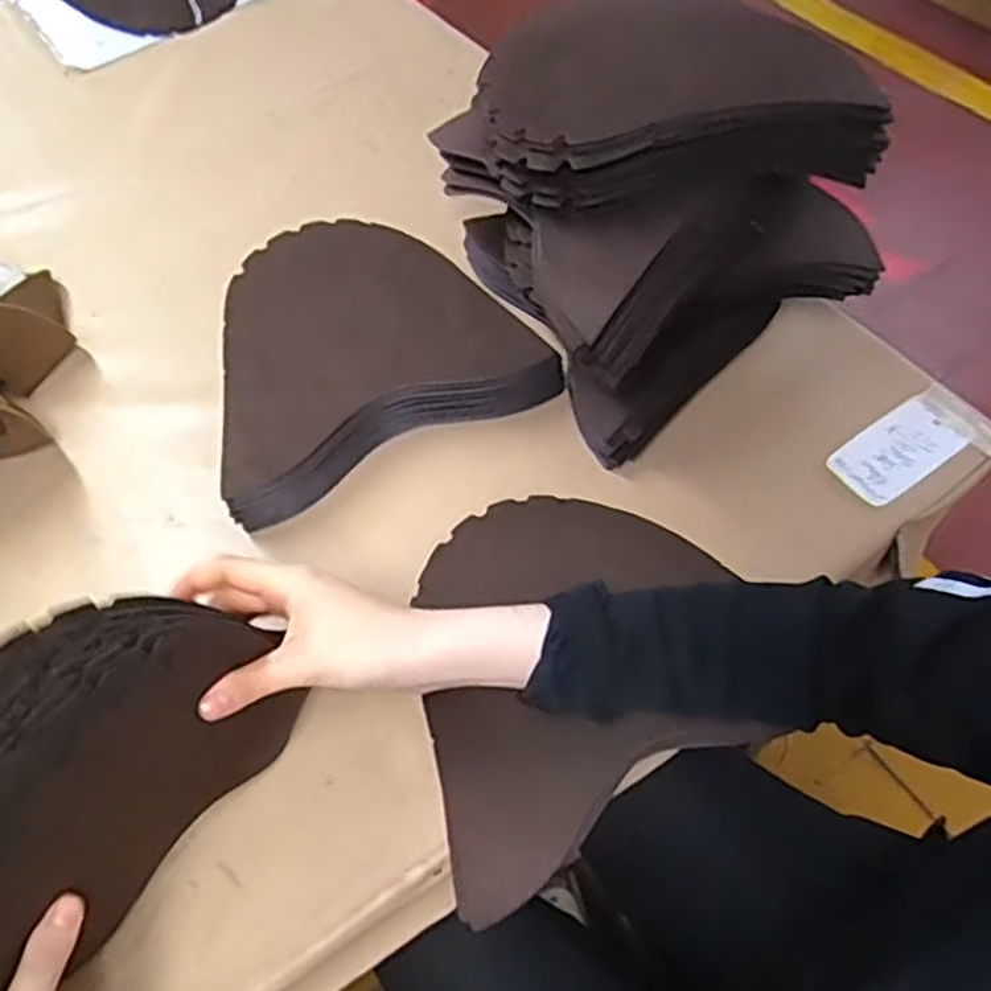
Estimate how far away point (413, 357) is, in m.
0.614
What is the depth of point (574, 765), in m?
0.502
